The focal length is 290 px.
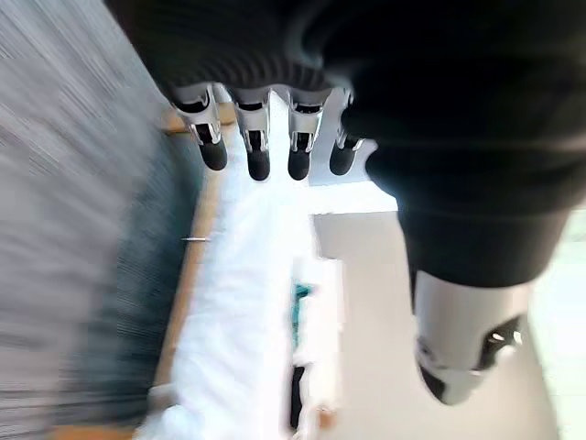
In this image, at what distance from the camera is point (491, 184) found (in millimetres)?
68

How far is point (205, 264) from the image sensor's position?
2.849ft

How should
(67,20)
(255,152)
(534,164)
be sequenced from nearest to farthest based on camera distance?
(534,164), (255,152), (67,20)

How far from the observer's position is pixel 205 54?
0.08 m

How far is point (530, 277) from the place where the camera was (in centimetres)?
8.2

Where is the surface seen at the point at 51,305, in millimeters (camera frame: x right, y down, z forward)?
(-611, 171, 708)

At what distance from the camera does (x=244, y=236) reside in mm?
865

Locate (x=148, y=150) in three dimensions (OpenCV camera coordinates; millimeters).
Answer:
(-561, -321, 1073)

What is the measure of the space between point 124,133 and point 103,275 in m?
0.47

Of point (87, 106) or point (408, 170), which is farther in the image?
point (87, 106)

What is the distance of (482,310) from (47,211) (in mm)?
921

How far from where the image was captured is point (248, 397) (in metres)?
0.68

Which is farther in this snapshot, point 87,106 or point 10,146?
point 87,106

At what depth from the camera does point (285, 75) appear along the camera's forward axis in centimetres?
8.0

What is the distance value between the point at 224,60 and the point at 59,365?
0.94 meters

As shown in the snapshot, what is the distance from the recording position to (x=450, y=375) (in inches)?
4.58

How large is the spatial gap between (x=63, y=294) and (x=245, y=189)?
56.8 centimetres

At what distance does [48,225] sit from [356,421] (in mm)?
1777

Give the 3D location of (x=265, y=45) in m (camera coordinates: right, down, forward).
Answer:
(-0.008, -0.048, 0.072)

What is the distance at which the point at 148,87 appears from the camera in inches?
42.57

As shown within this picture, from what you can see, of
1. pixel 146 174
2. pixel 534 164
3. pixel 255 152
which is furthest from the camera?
pixel 146 174

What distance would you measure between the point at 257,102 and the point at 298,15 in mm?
68

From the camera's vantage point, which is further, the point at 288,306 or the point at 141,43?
the point at 288,306
